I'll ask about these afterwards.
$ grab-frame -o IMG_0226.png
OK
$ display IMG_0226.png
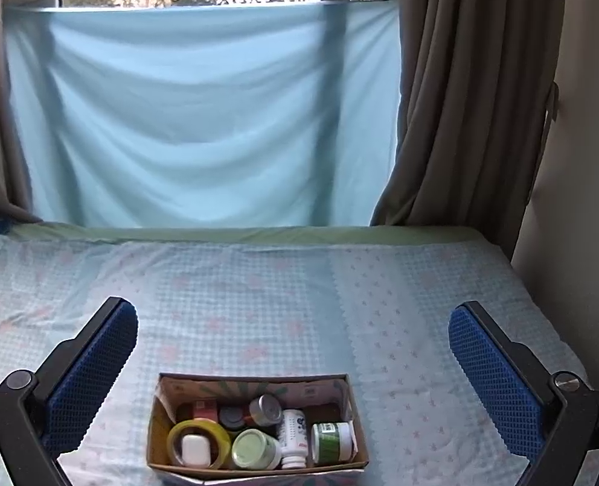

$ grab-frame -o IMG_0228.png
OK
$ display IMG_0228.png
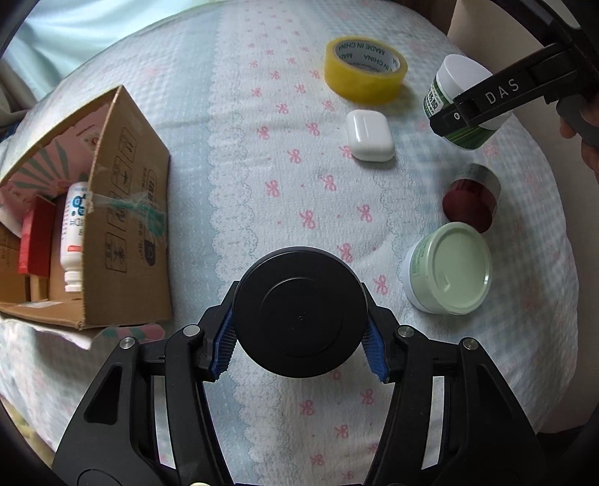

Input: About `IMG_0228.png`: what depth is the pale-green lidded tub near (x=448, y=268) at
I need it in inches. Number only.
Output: 5.4
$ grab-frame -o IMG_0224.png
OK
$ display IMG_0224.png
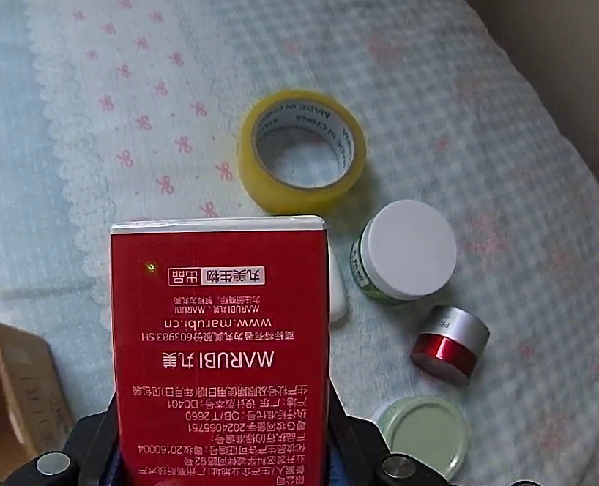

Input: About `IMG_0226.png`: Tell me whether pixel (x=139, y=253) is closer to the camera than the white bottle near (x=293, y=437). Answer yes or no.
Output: no
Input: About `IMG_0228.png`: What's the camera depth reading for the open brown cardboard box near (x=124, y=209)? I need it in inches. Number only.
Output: 4.7
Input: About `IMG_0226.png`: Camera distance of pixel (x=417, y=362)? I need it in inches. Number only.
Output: 28.2
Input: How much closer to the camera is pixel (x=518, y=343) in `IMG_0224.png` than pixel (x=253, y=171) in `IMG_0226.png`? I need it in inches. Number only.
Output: 32.7
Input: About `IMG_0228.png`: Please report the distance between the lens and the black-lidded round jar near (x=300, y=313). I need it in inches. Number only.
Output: 3.0
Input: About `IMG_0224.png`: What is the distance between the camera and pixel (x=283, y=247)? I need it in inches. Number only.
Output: 3.2
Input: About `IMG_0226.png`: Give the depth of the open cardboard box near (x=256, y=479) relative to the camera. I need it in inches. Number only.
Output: 17.8
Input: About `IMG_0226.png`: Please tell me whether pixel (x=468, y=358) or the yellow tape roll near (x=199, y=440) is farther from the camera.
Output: yellow tape roll near (x=199, y=440)
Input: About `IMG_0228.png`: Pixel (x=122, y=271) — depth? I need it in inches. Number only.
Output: 4.2
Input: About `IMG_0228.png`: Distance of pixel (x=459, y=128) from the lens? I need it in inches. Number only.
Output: 4.6
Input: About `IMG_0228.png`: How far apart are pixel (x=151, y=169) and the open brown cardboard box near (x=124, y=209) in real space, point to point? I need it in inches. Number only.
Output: 2.3
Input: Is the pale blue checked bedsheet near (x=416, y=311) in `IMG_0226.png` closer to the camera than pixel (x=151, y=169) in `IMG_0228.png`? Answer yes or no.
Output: no
